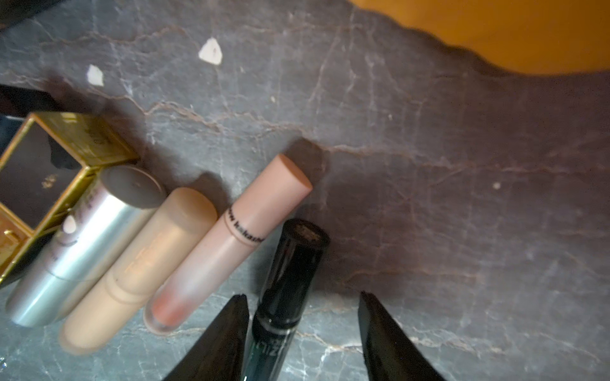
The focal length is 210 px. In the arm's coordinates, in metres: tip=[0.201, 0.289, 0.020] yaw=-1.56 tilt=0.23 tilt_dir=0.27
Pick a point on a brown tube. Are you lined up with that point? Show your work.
Brown tube: at (183, 220)
Going straight down, the gripper lands at: (302, 308)
Error right in the picture ≈ -0.047 m
Error up in the picture ≈ 0.040 m
Picture right, in the arm's axes = (cos(yaw), sin(yaw)) = (cos(-1.56), sin(-1.56)) = (0.011, -1.000)
Picture up, in the arm's axes = (-sin(yaw), cos(yaw)) = (1.000, 0.011)
Move = error right × picture right + error up × picture up = -0.047 × (0.011, -1.000) + 0.040 × (1.000, 0.011) = (0.039, 0.047) m
New position = tip + move = (0.201, 0.289) + (0.039, 0.047) = (0.240, 0.336) m
Length of the move = √(0.039² + 0.047²) = 0.061 m
Lined up (within 0.02 m)? 0.061 ≥ 0.02, so no
